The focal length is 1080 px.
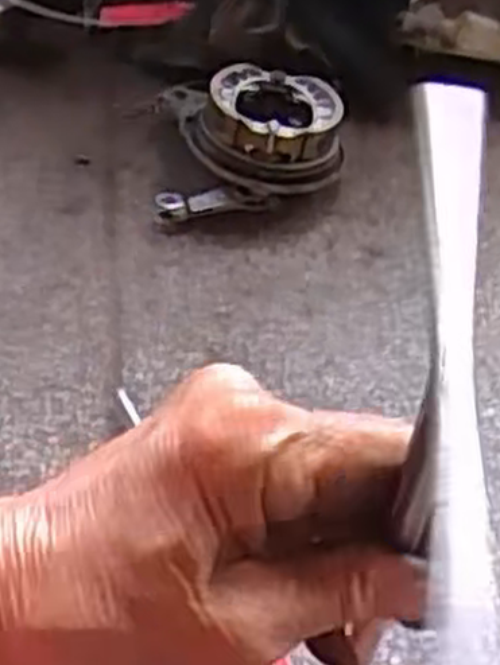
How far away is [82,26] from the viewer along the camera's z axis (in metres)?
1.020

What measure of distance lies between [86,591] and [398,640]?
0.466 m

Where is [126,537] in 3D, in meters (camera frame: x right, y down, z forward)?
(-0.028, 0.047, 0.248)

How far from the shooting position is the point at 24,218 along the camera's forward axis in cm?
86.0

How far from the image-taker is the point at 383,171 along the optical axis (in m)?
0.923

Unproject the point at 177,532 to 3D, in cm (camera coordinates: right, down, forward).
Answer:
(-1.7, 4.5, 24.6)

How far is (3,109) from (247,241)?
25.9 cm

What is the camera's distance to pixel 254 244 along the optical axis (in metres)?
0.861

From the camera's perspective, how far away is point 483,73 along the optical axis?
987mm

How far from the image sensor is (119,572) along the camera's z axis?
246mm

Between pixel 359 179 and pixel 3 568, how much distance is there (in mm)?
693

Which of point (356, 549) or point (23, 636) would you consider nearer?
point (23, 636)

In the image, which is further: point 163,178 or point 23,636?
point 163,178

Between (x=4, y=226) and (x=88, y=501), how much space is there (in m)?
0.633

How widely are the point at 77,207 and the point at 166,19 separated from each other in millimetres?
273

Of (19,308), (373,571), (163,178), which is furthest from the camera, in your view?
(163,178)

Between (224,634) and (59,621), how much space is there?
3.8 cm

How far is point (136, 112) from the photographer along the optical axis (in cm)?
94.0

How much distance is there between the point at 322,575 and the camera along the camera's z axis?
0.880 ft

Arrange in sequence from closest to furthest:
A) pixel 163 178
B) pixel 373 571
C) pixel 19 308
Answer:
1. pixel 373 571
2. pixel 19 308
3. pixel 163 178

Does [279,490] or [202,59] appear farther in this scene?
[202,59]

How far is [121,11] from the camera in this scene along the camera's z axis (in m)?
1.034

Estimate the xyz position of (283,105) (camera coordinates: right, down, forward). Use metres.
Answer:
(0.029, -0.195, 0.913)
